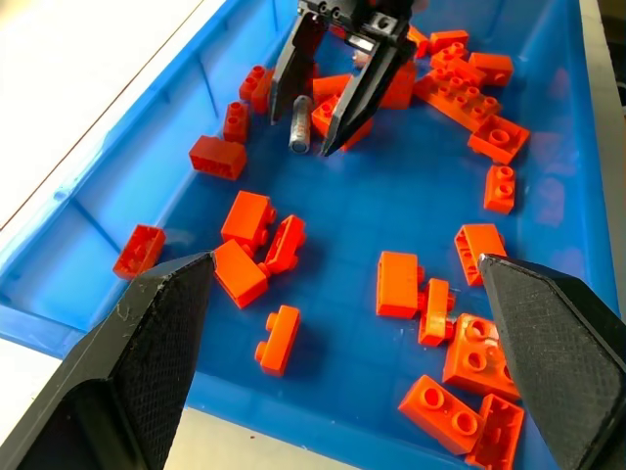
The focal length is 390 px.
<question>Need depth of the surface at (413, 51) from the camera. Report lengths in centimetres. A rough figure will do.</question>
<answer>Depth: 22 centimetres.</answer>
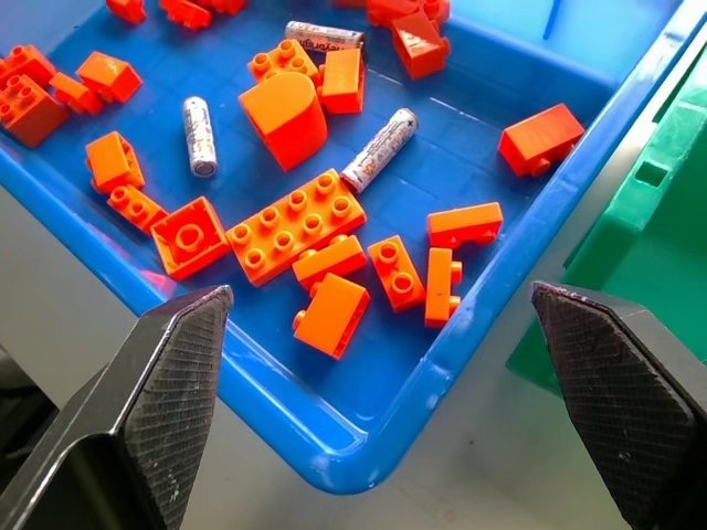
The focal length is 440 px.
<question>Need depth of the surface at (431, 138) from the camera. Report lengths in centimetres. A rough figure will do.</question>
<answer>Depth: 22 centimetres.</answer>
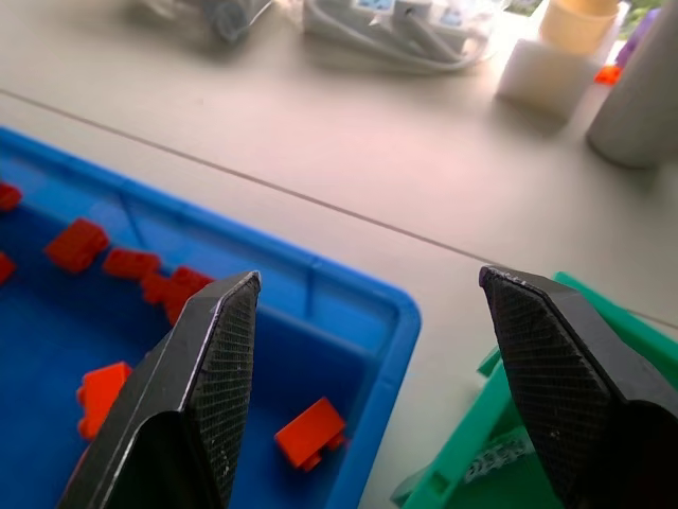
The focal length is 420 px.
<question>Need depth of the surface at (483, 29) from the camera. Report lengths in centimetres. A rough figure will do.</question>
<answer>Depth: 43 centimetres.</answer>
